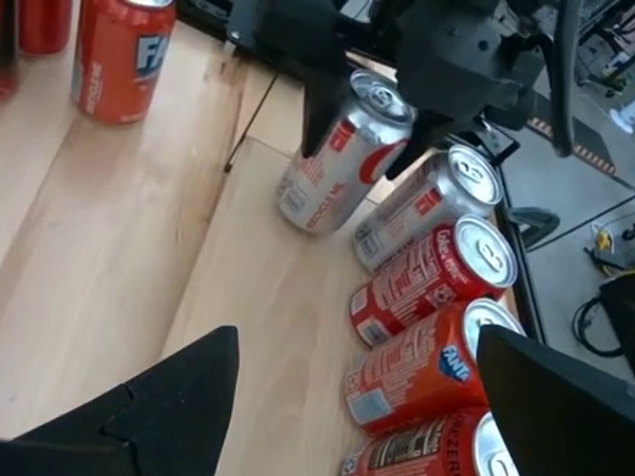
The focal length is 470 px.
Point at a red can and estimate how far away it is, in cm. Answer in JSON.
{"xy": [124, 26], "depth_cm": 33.1}
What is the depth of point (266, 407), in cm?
30.8
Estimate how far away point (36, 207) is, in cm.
33.9
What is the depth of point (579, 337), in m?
2.080
